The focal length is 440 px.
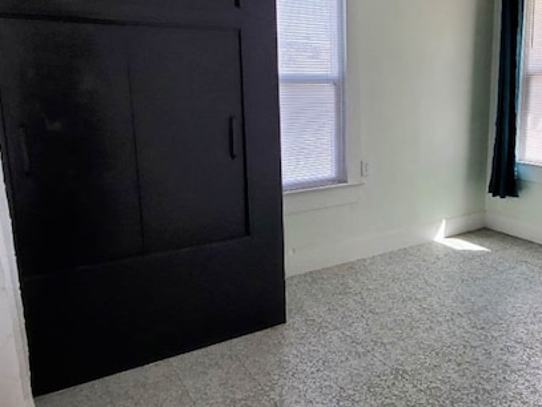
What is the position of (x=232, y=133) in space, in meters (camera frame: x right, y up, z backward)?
(-0.19, 0.35, -2.18)

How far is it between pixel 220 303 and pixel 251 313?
0.20 m

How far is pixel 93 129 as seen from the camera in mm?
1940

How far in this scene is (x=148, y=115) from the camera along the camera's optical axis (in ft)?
6.63

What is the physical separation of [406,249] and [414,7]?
192cm

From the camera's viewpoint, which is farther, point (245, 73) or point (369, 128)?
point (369, 128)

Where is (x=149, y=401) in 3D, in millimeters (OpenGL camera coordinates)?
(-506, -827, -2007)

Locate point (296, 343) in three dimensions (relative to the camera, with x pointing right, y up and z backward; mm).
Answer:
(137, -719, -2371)

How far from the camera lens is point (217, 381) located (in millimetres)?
2108

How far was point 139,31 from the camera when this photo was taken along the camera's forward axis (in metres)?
1.93

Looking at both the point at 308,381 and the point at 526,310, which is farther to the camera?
the point at 526,310

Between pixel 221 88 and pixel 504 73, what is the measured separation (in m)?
2.54

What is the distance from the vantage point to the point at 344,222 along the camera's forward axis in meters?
3.32

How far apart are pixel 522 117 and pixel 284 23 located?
2.19 metres

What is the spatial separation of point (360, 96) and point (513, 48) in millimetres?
1375

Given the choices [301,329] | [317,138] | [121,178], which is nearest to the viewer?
[121,178]

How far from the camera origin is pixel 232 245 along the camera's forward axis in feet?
7.61

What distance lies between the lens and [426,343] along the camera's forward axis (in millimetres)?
2301

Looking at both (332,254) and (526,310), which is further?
(332,254)

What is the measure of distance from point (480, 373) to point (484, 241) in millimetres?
1942

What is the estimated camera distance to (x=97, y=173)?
78.2 inches

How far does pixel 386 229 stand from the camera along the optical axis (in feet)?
11.6

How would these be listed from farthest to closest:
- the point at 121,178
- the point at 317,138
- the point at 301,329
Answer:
the point at 317,138
the point at 301,329
the point at 121,178
